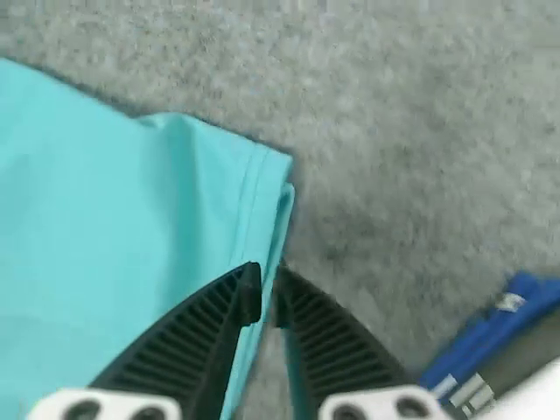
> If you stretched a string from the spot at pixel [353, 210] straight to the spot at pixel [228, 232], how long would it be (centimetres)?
6.8 cm
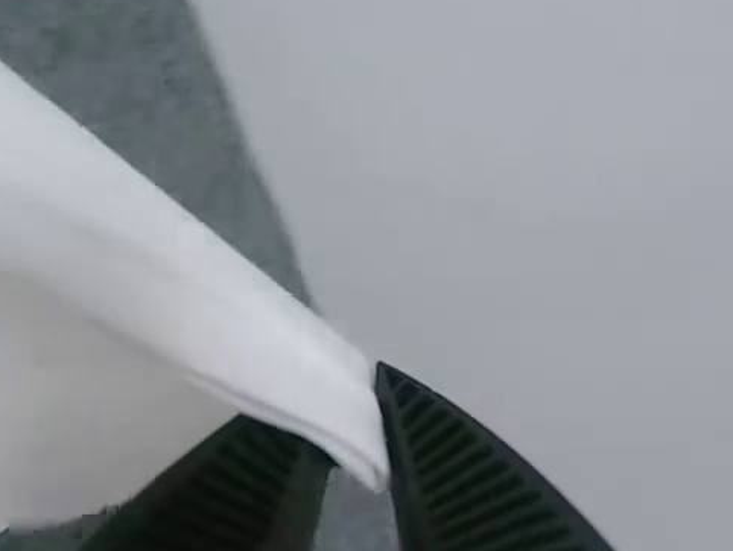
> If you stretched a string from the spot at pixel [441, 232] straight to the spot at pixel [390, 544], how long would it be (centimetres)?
26.7 cm
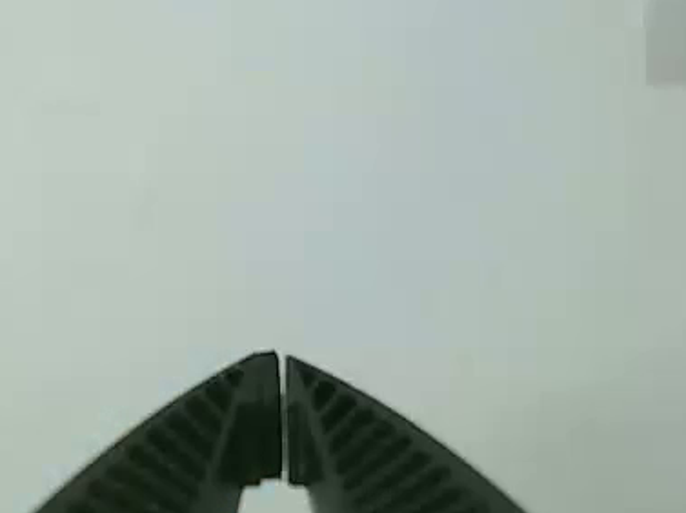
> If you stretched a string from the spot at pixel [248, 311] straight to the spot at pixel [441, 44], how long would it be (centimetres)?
21.2 cm
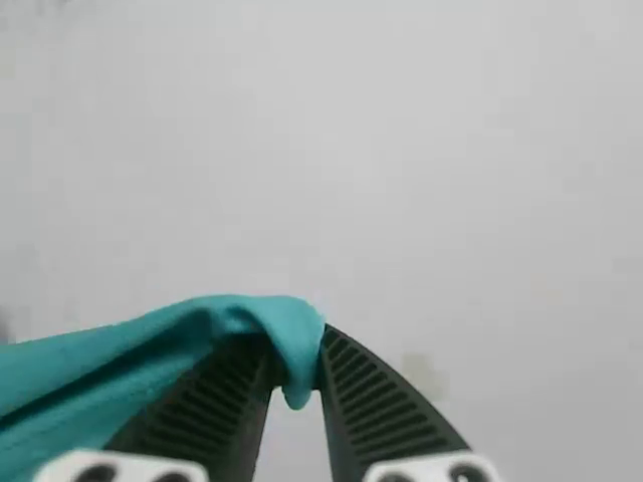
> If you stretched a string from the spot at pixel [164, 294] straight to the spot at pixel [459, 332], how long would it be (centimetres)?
31.2 cm
